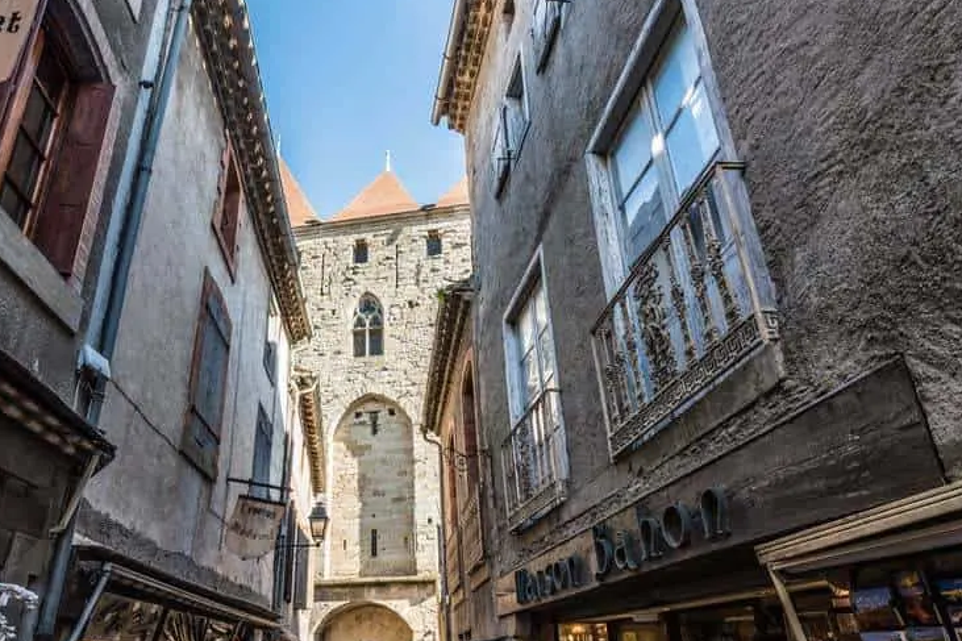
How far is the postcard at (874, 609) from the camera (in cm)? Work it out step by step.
Endpoints: (852, 592), (903, 626)
True size ≈ 21.7 cm
Apparent size = √((903 − 852)² + (626 − 592)²) = 61 px
Focal length ≈ 630 px
Depth = focal length × true size / apparent size = 630 × 21.7 / 61 = 224.1 cm
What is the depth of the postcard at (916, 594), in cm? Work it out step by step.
Endpoints: (904, 570), (923, 626)
True size ≈ 19.6 cm
Apparent size = √((923 − 904)² + (626 − 570)²) = 59 px
Depth = focal length × true size / apparent size = 630 × 19.6 / 59 = 209.3 cm
